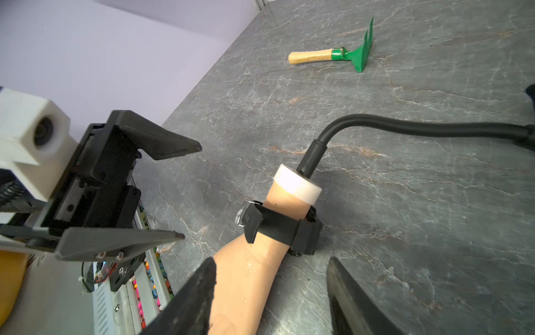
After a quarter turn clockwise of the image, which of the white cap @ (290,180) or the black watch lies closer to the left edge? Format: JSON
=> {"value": "the black watch"}
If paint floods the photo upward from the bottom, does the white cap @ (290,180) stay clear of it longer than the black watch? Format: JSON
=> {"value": "yes"}
